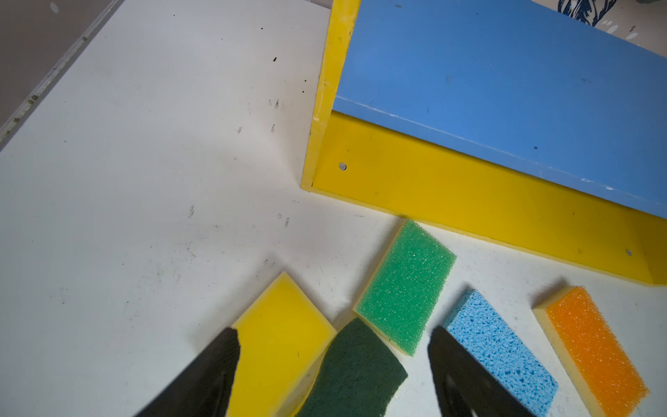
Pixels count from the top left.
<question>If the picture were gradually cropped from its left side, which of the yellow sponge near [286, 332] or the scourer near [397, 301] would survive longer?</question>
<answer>the scourer</answer>
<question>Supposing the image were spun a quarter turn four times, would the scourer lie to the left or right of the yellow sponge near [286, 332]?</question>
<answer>right</answer>
